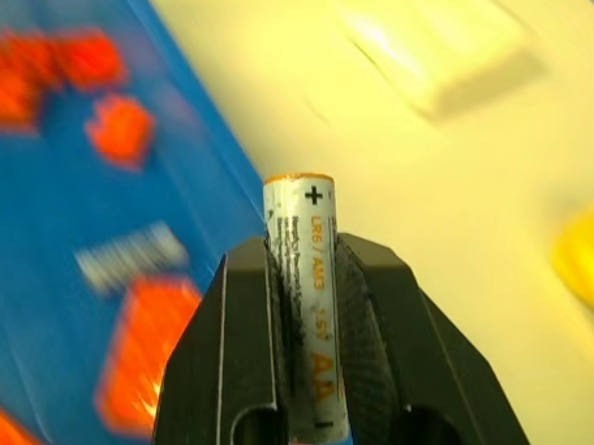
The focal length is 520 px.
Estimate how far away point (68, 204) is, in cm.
25.7
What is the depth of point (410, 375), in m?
0.060
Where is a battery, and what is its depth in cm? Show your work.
Pixel: (300, 201)
Edges: (298, 173), (314, 443)
Span in the image = sqrt((314 - 298)^2 + (443 - 173)^2) = 270 px
Real span ≈ 4.6 cm
Distance = focal length * real span / span in the image = 520 * 4.6 / 270 = 8.9 cm
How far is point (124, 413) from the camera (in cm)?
20.8
